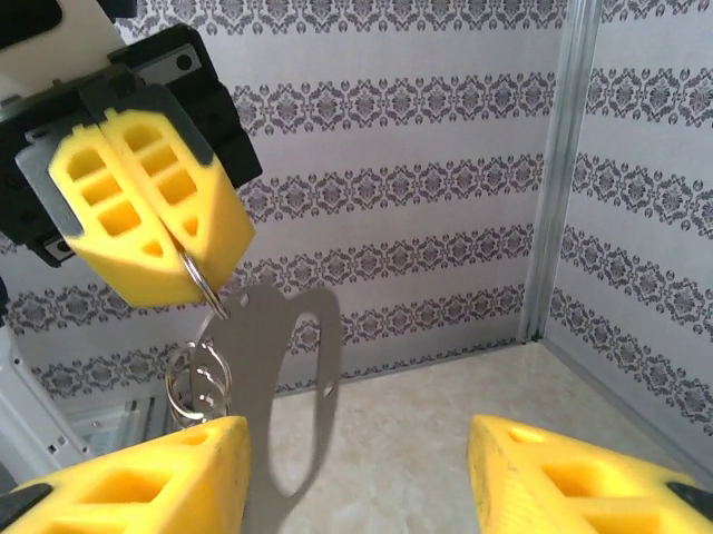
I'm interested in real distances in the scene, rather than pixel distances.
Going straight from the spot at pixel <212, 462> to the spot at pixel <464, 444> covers 66.0 centimeters.
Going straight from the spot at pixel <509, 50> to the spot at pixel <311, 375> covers 67.0 centimeters.
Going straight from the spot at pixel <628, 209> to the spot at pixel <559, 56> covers 28.0 centimeters.
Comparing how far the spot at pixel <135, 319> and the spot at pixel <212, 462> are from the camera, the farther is the spot at pixel <135, 319>.
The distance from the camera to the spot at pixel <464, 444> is 66.3 centimeters.
